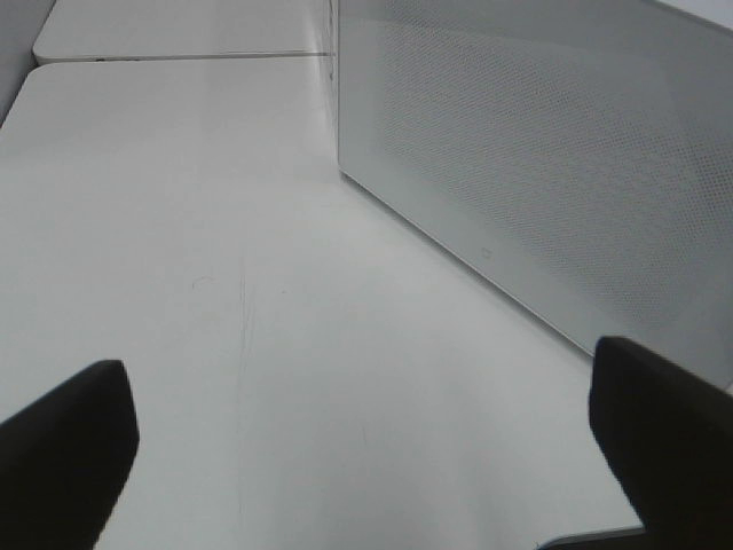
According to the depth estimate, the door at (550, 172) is thirty-six centimetres from the camera.
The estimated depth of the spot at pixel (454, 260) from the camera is forty-nine centimetres.
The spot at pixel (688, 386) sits ten centimetres from the camera.
